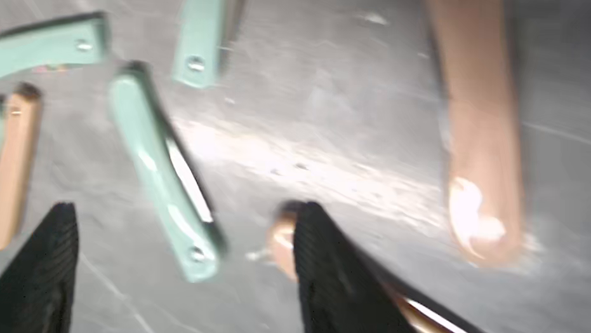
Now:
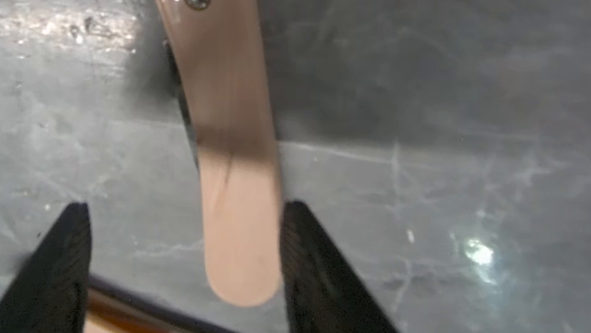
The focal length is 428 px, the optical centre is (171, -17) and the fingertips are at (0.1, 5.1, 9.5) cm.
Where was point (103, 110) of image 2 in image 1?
[370, 79]
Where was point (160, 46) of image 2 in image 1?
[423, 28]
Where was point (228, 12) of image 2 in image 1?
[480, 6]
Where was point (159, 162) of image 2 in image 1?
[410, 128]
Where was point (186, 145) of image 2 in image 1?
[435, 116]
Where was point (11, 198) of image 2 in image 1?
[288, 147]
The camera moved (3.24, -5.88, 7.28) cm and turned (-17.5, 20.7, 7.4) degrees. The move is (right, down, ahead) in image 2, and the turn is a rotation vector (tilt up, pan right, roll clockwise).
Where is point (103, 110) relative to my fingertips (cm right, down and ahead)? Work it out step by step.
Same point in image 1: (370, 79)
Lens distortion: small
Without the rotation = (370, 79) rotated by (17.5, -20.7, -7.4) degrees = (202, -71)
Shift in y = -71 - 110 = -181 px
Pixels from centre = -71 - (-17) = -54 px
Depth = (focal length * move down - pixels from centre * move ahead) / shift = (428 * (-5.88) - (-54) * 7.28) / (-181) = (-2516.64 - (-393.12)) / (-181) = -2123.52 / (-181) = 11.7 cm
Right of the camera ~ -1.9 cm
Down from the camera ~ 3.3 cm
From the fingertips = (right, down, depth) - fingertips = (-1.9, 3.3, 11.7) - (0.1, 5.1, 9.5) = (-2.0, -1.8, 2.2) cm
Between the fingers? no
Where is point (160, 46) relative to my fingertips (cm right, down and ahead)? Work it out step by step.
Same point in image 1: (423, 28)
Lens distortion: small
Without the rotation = (423, 28) rotated by (17.5, -20.7, -7.4) degrees = (243, -123)
Shift in y = -123 - 46 = -169 px
Pixels from centre = -123 - (-17) = -106 px
Depth = (focal length * move down - pixels from centre * move ahead) / shift = (428 * (-5.88) - (-106) * 7.28) / (-169) = (-2516.64 - (-771.68)) / (-169) = -1744.96 / (-169) = 10.3 cm
Right of the camera = (x - centre x) * depth / focal length = (160 - 171) * 10.3 / 428 = -0.3 cm
Down from the camera = (y - centre y) * depth / focal length = (46 - (-17)) * 10.3 / 428 = 1.5 cm
From the fingertips = (right, down, depth) - fingertips = (-0.3, 1.5, 10.3) - (0.1, 5.1, 9.5) = (-0.4, -3.6, 0.8) cm
Between the fingers? no
